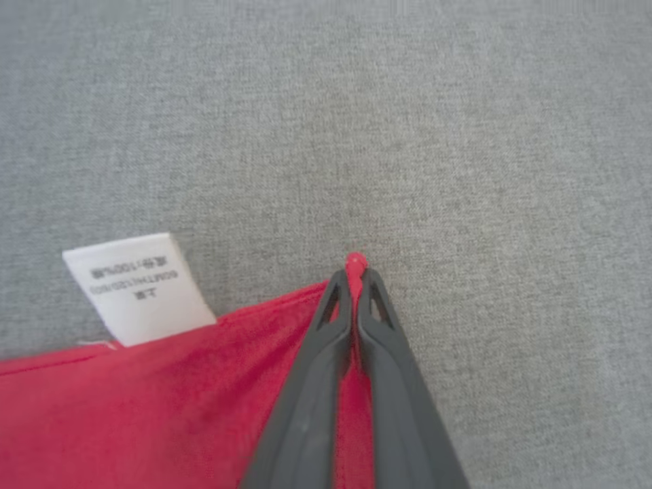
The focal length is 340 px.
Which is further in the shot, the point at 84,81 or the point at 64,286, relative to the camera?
the point at 84,81

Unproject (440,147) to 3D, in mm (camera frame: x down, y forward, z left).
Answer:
(-36, 123, -43)

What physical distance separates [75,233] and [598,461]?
0.616ft

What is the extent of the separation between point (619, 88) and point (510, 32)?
0.174 ft

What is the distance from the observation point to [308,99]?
129 mm

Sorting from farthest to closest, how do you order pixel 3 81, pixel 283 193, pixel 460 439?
1. pixel 3 81
2. pixel 283 193
3. pixel 460 439

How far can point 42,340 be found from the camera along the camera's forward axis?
109mm

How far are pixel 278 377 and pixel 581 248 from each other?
0.381ft

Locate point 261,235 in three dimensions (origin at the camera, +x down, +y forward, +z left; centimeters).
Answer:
(-0.3, 11.5, 2.1)

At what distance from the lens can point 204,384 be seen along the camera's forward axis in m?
0.107

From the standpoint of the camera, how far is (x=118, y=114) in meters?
0.130

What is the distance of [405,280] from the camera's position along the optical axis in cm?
10.9

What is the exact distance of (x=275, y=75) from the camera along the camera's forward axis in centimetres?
13.3

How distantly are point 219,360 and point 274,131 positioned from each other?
8.1 centimetres

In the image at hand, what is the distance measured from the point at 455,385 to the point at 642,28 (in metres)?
0.190

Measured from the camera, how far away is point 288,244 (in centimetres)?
11.3

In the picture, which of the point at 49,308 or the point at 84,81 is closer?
the point at 49,308

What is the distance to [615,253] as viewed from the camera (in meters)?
0.110

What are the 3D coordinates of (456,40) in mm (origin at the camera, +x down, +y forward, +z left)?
(-85, 138, -54)

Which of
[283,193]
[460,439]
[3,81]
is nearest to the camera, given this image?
[460,439]

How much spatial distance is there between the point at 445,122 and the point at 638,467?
0.457ft

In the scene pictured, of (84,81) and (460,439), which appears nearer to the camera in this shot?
(460,439)

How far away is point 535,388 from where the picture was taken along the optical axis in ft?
0.323
